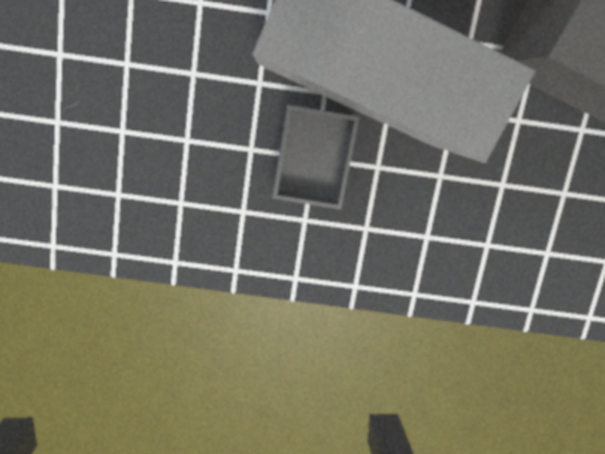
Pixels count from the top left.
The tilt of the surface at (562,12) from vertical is 0 deg.
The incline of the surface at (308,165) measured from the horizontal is 0 deg.
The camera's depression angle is 76 deg.
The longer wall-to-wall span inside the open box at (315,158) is 65mm.
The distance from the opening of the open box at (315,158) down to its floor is 25mm.
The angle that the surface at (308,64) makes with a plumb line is 90 deg.
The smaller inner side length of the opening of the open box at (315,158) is 48mm.
